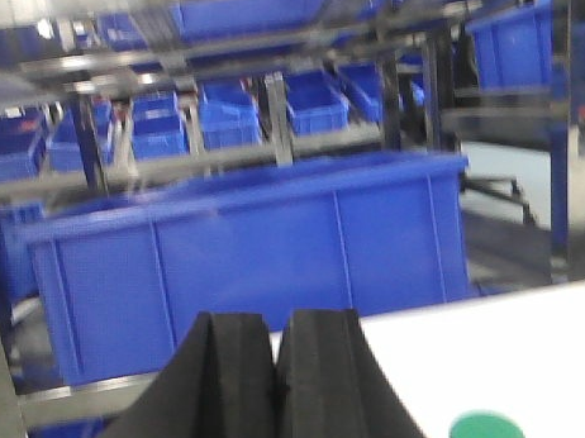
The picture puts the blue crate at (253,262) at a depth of 645 mm.
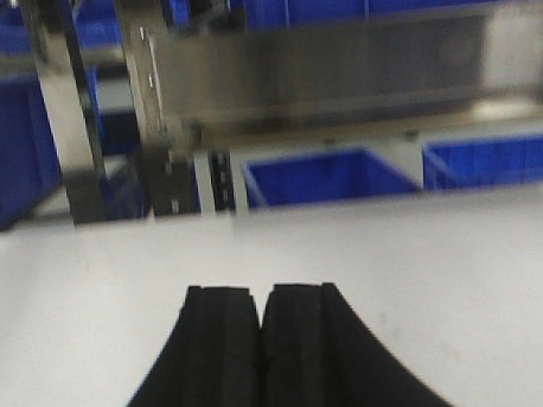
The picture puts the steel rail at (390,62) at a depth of 488 mm.
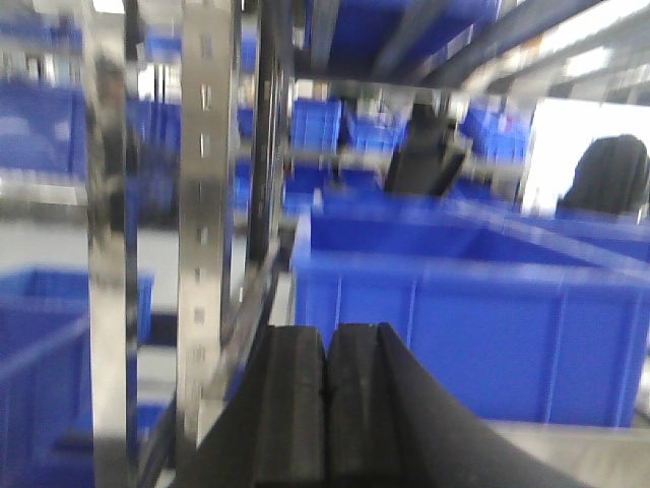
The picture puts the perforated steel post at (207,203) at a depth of 532 mm.
